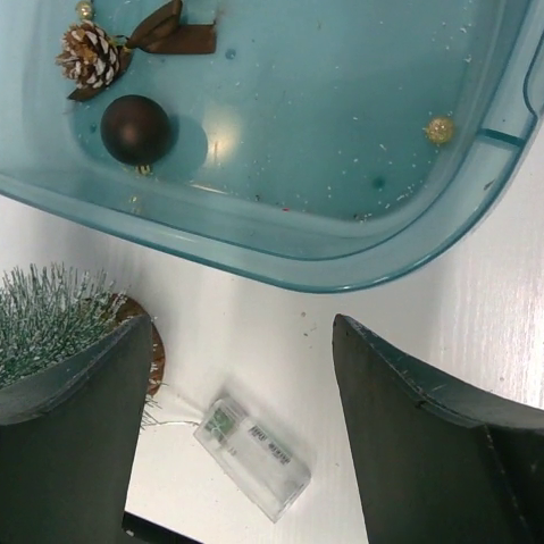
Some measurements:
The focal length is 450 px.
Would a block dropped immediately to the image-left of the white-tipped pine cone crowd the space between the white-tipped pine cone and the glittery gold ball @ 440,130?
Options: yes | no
no
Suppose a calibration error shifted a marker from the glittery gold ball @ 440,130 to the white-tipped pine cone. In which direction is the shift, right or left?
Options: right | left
left
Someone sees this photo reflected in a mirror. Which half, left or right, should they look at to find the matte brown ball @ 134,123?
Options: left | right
right
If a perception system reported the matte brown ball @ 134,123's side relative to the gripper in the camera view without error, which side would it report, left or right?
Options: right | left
left
